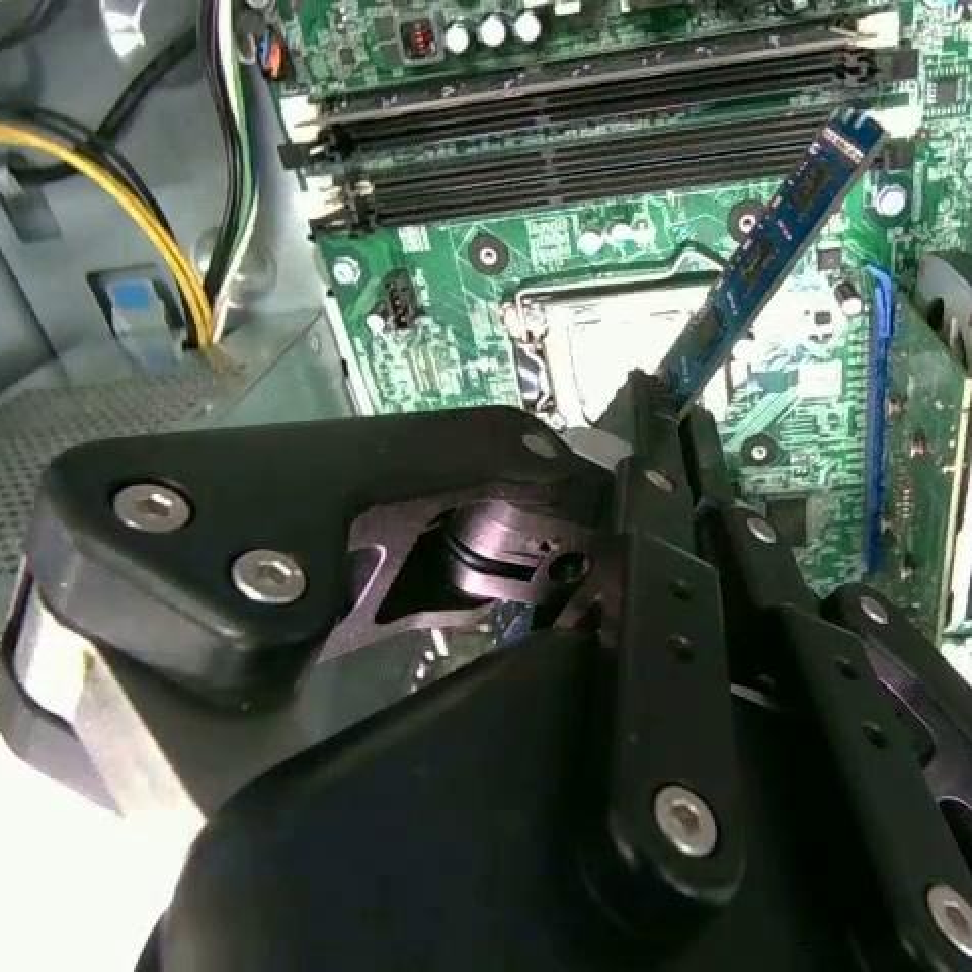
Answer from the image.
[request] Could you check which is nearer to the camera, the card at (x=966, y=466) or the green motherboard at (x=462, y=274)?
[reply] The card
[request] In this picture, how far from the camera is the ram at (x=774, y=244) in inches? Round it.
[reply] 6 inches
